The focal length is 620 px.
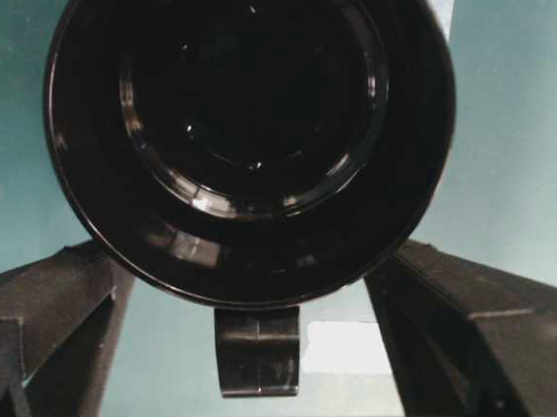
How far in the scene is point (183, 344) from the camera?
0.672 feet

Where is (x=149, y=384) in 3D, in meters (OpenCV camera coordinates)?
(-0.044, 0.060, 0.209)

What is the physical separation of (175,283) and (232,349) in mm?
19

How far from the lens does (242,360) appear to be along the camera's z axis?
0.132 m

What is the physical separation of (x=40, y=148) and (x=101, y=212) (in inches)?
2.64

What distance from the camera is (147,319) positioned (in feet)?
0.661

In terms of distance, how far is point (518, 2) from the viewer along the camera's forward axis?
165 mm

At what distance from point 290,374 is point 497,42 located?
0.345 ft

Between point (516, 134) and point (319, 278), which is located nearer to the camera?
point (319, 278)

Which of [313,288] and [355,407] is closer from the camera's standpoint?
[313,288]

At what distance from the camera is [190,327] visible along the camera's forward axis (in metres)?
0.203

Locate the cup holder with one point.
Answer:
(253, 138)

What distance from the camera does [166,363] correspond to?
207 millimetres

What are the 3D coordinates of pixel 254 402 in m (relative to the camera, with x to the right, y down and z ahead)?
(-0.008, 0.067, 0.213)

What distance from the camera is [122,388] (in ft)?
0.687

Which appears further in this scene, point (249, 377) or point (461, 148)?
point (461, 148)

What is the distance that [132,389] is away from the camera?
21.0cm
